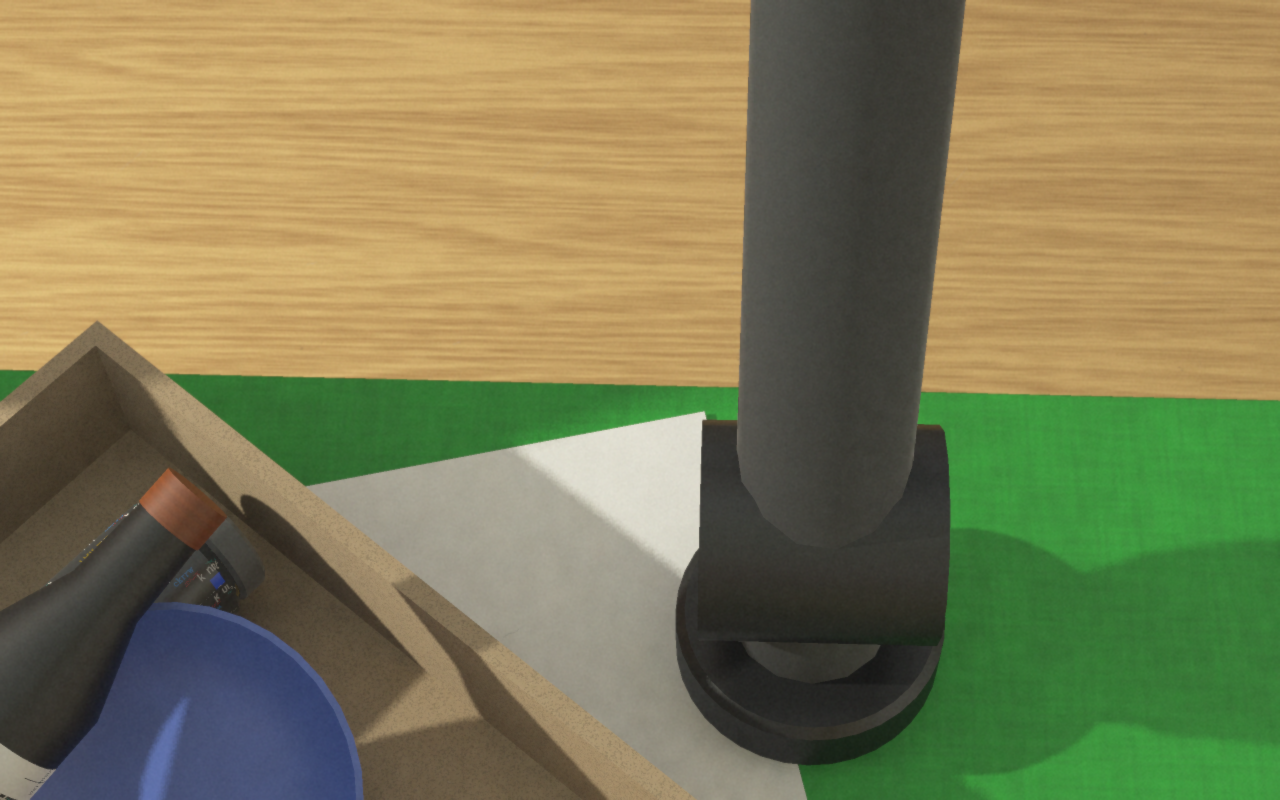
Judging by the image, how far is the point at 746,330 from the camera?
784mm

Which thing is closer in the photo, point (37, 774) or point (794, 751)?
point (37, 774)

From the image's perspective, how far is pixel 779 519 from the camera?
829 mm

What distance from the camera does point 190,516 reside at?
839 mm

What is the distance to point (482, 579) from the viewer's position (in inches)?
38.82

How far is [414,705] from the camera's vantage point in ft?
3.119

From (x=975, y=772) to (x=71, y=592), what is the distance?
1.265 ft

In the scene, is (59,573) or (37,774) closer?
(37,774)

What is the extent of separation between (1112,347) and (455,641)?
1009 mm

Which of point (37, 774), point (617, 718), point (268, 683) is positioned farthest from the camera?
point (617, 718)

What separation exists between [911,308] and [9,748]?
1.228ft

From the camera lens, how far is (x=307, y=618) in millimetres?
974

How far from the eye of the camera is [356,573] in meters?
0.928

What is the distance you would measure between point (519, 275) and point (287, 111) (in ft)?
0.910

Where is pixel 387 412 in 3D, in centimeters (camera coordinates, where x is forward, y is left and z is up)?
(103.7, 12.0, -0.6)

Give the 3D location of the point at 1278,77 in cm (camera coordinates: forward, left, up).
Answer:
(192.8, -56.5, 28.5)

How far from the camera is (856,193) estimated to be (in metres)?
0.709

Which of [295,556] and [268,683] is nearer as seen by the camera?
[268,683]

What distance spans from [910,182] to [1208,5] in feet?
4.470

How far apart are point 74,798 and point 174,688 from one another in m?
0.063

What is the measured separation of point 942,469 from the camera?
84.0cm

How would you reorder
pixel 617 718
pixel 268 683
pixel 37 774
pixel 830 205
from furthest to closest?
pixel 617 718 → pixel 268 683 → pixel 37 774 → pixel 830 205

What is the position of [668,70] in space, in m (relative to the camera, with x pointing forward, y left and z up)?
(1.945, -0.025, 0.294)
